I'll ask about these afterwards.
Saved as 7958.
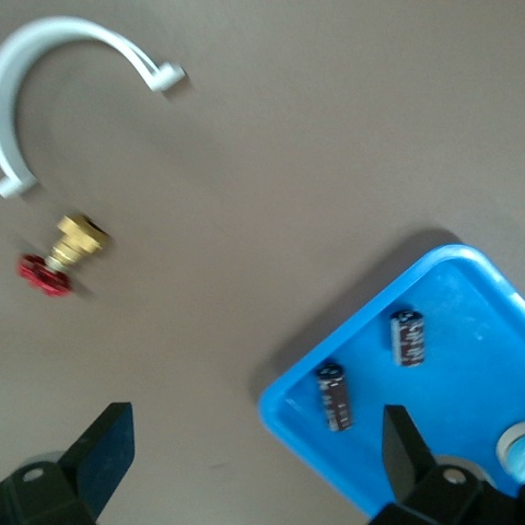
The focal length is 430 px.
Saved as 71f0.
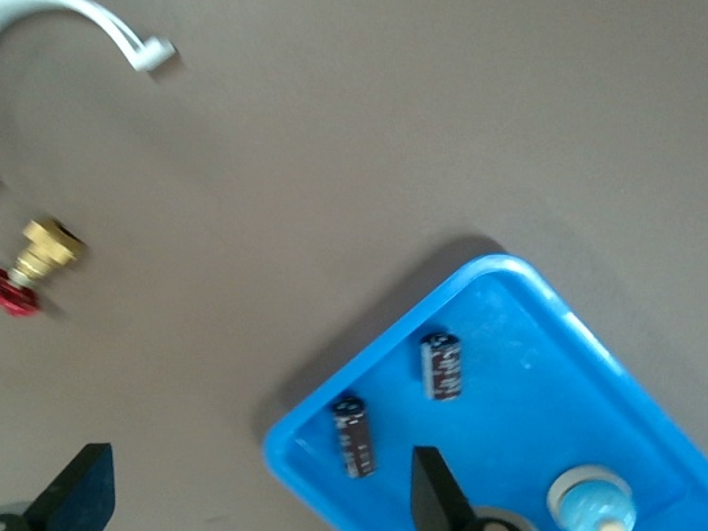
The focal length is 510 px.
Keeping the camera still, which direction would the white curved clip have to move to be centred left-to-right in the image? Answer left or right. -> Right.
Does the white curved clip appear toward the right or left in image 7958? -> Left.
